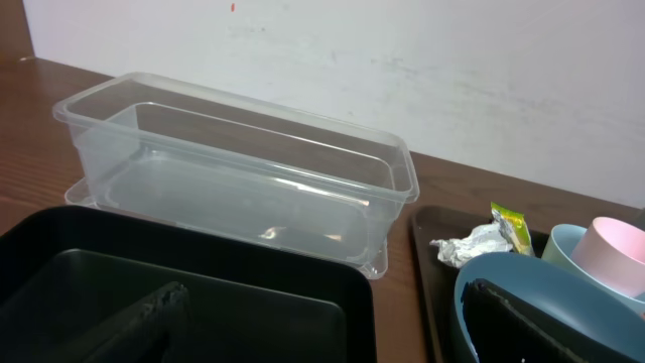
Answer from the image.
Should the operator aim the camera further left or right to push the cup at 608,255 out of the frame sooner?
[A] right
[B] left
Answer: B
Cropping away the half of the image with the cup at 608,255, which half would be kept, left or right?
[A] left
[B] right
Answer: A
